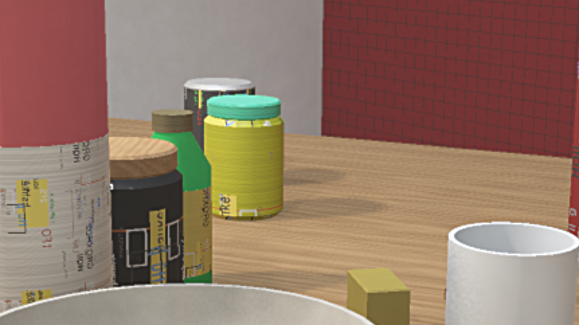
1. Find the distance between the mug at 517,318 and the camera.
approx. 627 mm
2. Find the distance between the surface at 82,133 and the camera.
approx. 620 mm
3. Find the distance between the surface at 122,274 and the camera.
approx. 741 mm
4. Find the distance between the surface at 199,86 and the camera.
approx. 1215 mm
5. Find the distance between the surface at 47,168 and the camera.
approx. 610 mm
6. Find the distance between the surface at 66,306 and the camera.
approx. 597 mm
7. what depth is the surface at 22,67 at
approx. 596 mm
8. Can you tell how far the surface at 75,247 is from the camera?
approx. 626 mm
